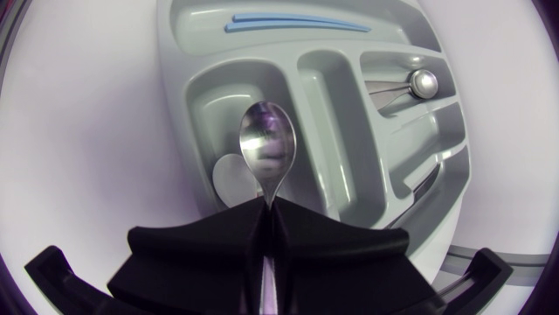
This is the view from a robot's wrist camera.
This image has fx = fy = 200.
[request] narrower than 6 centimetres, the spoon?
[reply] Yes
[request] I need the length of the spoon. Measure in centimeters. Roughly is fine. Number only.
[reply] 4
